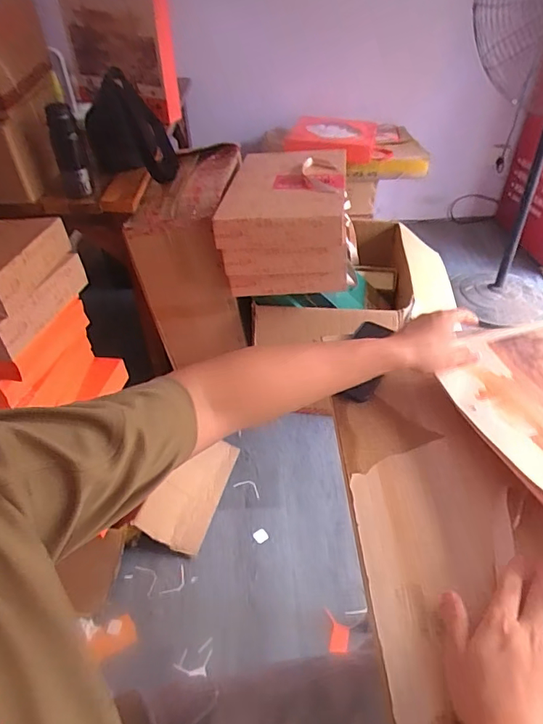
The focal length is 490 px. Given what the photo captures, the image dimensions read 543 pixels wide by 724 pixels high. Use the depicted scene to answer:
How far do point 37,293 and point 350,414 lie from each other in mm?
704

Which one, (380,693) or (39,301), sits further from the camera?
(39,301)

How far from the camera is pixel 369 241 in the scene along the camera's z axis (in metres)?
1.745

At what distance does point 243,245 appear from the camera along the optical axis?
4.018 feet

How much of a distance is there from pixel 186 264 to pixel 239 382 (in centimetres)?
90.7

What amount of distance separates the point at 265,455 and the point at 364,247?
0.818 metres

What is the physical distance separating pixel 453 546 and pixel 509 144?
2515mm

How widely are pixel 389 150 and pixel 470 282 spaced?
0.729m

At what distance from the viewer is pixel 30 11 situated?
3.762 ft

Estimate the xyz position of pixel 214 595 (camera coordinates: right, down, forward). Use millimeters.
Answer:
(-147, 604, 1259)

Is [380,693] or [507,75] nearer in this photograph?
[380,693]

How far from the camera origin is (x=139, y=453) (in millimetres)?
406

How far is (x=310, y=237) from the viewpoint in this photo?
1190mm

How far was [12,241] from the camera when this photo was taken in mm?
997

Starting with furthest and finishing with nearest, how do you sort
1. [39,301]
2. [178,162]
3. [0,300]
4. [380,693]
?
[178,162] > [39,301] > [0,300] > [380,693]

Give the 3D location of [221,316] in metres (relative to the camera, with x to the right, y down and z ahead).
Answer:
(-0.146, -0.133, 1.432)

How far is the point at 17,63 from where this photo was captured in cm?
125.4

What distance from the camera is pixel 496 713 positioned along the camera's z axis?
360 mm

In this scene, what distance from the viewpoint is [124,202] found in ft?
3.975

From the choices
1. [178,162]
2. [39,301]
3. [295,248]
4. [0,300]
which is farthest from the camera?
[178,162]

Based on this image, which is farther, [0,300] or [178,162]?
[178,162]

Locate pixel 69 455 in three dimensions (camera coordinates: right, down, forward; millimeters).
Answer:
(-151, 70, 363)

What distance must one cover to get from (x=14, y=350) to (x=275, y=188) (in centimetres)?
80.6
